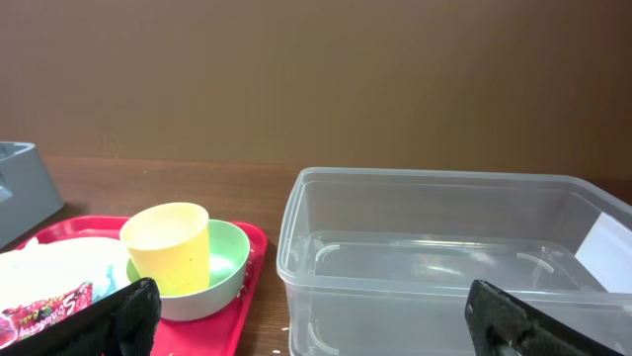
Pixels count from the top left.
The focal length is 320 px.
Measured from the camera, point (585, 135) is 0.556 m away.
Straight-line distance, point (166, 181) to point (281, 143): 0.223 m.
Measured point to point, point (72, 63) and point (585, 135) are 0.943 m apart.
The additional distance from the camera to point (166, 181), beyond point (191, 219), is 0.271 m.
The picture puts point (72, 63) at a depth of 0.599 m.
